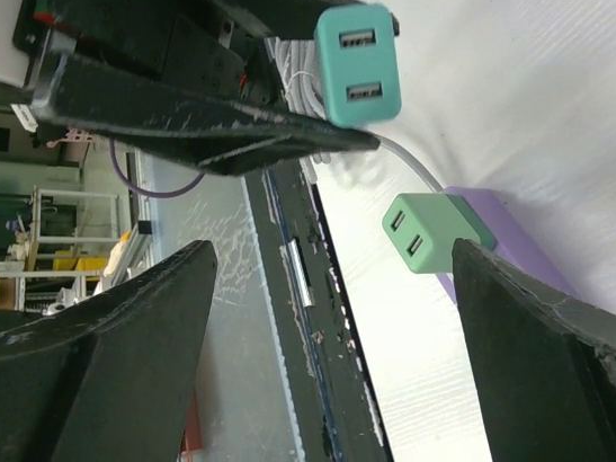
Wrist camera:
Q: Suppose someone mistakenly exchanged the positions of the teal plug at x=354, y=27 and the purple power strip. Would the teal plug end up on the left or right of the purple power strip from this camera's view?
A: Right.
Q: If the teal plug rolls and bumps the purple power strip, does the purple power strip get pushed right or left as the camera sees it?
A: Right.
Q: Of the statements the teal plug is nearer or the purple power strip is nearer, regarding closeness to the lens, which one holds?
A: The teal plug is nearer.
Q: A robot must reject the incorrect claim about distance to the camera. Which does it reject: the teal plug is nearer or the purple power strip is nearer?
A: The purple power strip is nearer.
